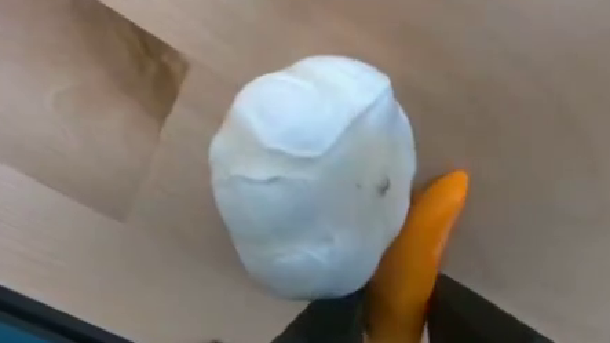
Camera distance of the garlic bulb at (310, 150) in mm?
60
What's the actual width across the garlic bulb at (310, 150) in mm?
33
How far away from the viewer does the orange carrot at (402, 283) sit in mm?
90
Give an estimate of the distance between the garlic bulb at (310, 150) and the orange carrot at (402, 283). Report lengths in mm.
41
